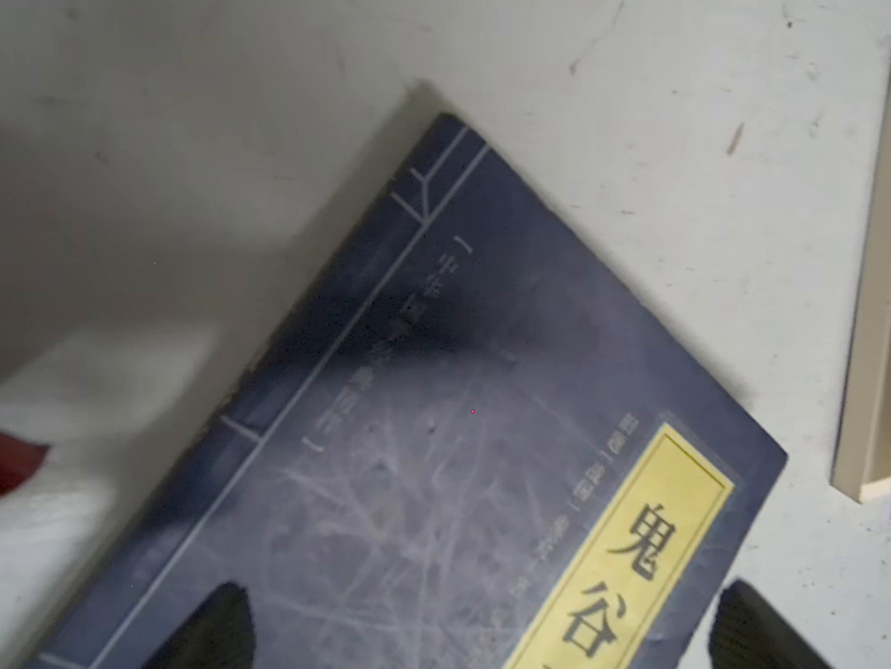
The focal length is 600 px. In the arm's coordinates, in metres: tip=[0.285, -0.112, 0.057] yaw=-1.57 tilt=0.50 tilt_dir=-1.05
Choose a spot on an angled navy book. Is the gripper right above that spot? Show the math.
Angled navy book: pixel (415, 488)
Going straight down, the gripper lands at: (406, 488)
Error right in the picture ~ 0.002 m
Error up in the picture ~ 0.000 m
Picture right, in the arm's axes = (cos(yaw), sin(yaw)) = (cos(-1.57), sin(-1.57)) = (0.001, -1.000)
Picture up, in the arm's axes = (-sin(yaw), cos(yaw)) = (1.000, 0.001)
Move = error right * picture right + error up * picture up = 0.002 * (0.001, -1.000) + 0.000 * (1.000, 0.001) = (0.000, -0.002) m
Target = tip + move = (0.285, -0.112) + (0.000, -0.002) = (0.285, -0.114) m
Distance to move = sqrt(0.000**2 + (-0.002)**2) = 0.002 m
Lined up (within 0.02 m)? 0.002 < 0.02, so yes
